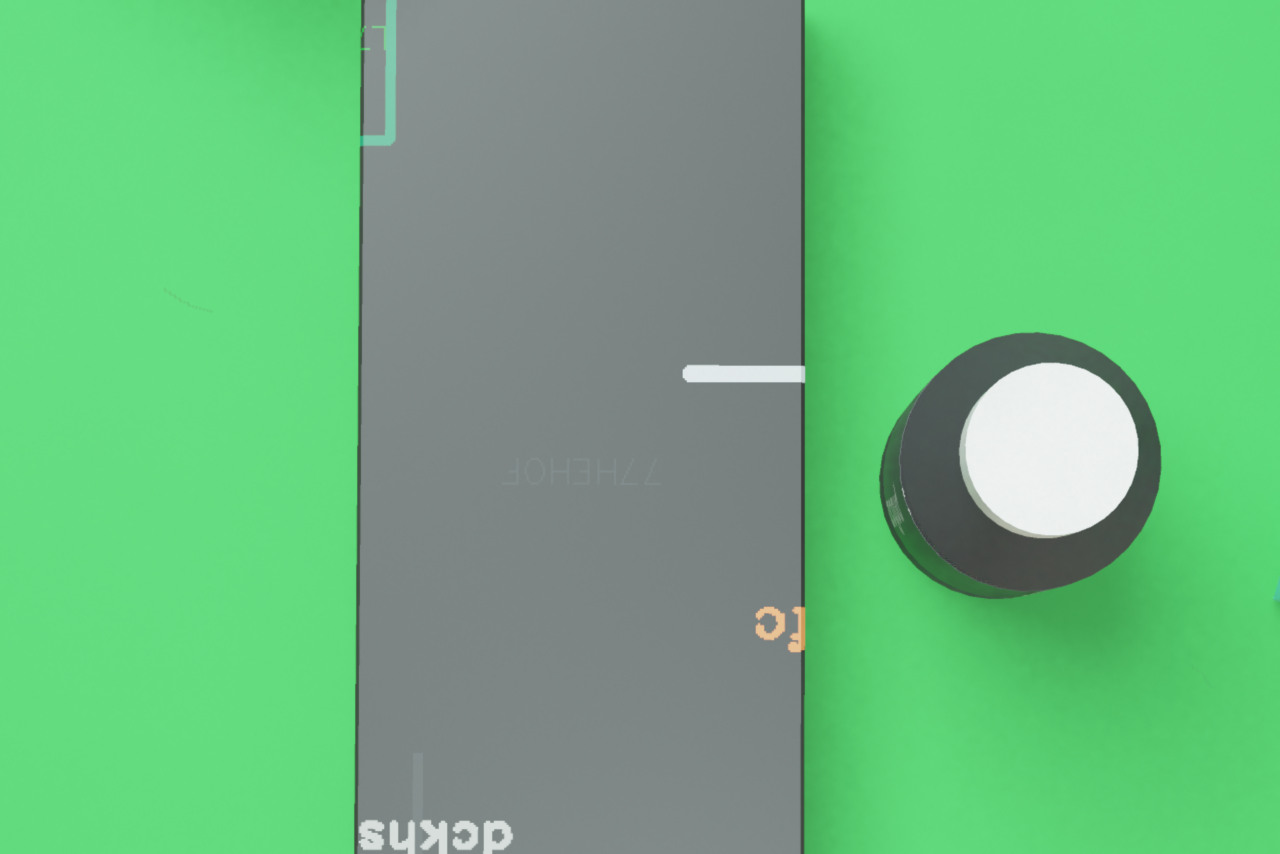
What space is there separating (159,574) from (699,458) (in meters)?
0.116

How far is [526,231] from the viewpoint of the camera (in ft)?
2.388

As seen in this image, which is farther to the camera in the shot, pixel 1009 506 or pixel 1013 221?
pixel 1013 221

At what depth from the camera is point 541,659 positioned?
2.369ft

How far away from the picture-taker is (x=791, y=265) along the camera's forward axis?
0.727m

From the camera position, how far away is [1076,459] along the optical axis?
65.5cm

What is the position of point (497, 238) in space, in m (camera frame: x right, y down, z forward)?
(-0.028, -0.036, 0.728)

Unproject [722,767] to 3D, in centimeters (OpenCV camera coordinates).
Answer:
(1.6, 6.5, 72.1)

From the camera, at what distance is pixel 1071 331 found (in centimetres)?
76.3

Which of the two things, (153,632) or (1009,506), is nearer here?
(1009,506)

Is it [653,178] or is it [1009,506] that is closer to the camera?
[1009,506]

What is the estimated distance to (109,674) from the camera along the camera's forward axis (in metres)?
0.759

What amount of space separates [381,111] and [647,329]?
67 mm

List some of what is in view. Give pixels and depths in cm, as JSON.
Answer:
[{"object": "bottle", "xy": [1021, 467], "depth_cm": 65.5}]

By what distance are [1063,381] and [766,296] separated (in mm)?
88

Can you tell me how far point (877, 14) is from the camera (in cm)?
76.8

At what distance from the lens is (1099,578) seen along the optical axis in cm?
76.0

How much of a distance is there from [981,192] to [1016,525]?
0.128 meters
